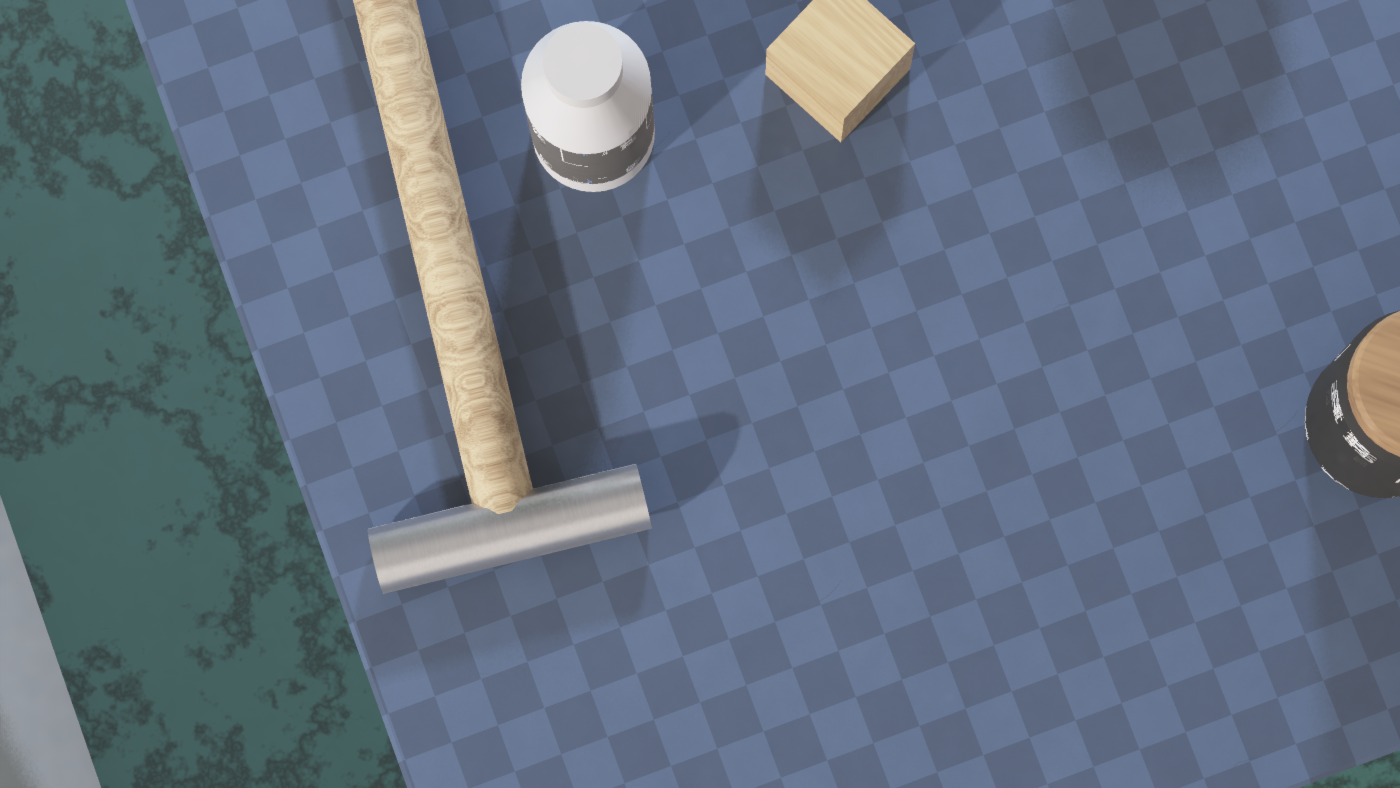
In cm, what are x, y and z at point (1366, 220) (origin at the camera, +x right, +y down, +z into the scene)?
(27.1, -7.1, 151.3)

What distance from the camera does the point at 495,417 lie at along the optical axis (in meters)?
1.479

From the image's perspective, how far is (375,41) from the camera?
150.4cm

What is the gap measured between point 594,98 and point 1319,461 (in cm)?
33.0

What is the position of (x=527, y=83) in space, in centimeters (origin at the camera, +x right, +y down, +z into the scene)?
(-6.7, -12.0, 143.7)

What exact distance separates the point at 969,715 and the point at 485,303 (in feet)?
0.834

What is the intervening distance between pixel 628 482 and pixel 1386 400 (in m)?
0.298

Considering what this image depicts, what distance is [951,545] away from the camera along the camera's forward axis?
1.494 meters

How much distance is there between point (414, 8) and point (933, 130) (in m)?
0.217

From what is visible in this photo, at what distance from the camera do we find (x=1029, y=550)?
1493 millimetres

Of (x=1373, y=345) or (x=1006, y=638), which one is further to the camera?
(x=1006, y=638)

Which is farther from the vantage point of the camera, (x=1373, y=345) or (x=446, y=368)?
(x=446, y=368)

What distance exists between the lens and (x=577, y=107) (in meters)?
1.417

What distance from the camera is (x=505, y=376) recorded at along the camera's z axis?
1492 mm

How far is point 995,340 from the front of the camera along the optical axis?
4.943 ft

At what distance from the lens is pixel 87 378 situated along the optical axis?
2236 millimetres

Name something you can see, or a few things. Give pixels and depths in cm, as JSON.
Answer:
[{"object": "bottle", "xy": [589, 105], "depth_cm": 141.4}, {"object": "hammer", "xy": [467, 352], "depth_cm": 148.2}]
